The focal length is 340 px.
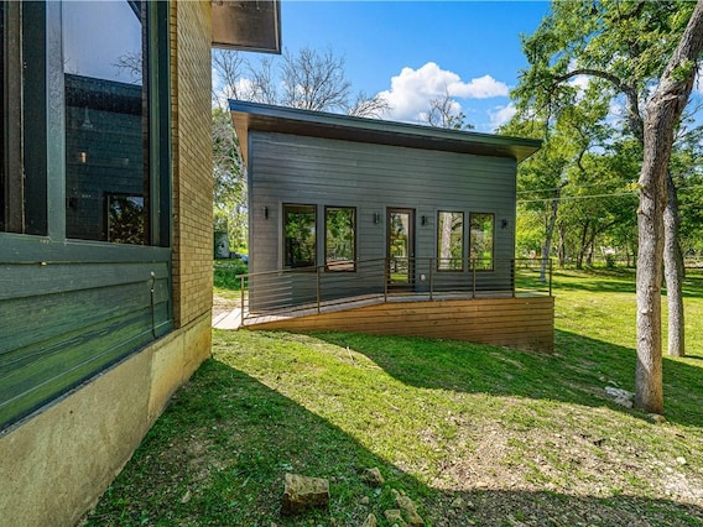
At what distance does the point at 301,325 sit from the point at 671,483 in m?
5.35

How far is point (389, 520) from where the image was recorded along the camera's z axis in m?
2.12

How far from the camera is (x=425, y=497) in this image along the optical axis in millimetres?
2475

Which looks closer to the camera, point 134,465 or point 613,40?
point 134,465

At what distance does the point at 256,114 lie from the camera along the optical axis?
683 centimetres

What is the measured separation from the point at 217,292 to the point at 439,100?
18.7m

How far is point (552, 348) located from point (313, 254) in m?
6.18

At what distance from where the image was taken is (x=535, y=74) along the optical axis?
9.47m

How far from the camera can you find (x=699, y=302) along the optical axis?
16.5 m

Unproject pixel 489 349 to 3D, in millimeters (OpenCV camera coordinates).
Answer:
(2907, 1810, 7196)

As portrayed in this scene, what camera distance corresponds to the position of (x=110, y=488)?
2098mm

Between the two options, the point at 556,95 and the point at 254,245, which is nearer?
the point at 254,245

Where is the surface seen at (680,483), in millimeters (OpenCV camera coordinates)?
(3136, 2096, 3235)

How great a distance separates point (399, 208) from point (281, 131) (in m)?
3.29

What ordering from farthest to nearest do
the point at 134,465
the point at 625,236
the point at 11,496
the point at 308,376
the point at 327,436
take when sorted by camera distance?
the point at 625,236 > the point at 308,376 > the point at 327,436 > the point at 134,465 > the point at 11,496

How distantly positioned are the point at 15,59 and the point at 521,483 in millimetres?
4192

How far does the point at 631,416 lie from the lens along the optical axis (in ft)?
16.4

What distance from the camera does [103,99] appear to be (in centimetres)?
248

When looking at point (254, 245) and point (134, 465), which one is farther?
point (254, 245)

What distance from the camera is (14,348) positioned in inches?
56.7

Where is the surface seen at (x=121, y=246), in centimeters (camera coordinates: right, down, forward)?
(-155, -11, 234)

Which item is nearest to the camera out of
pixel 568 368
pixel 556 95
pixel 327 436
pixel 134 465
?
pixel 134 465

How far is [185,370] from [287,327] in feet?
10.0
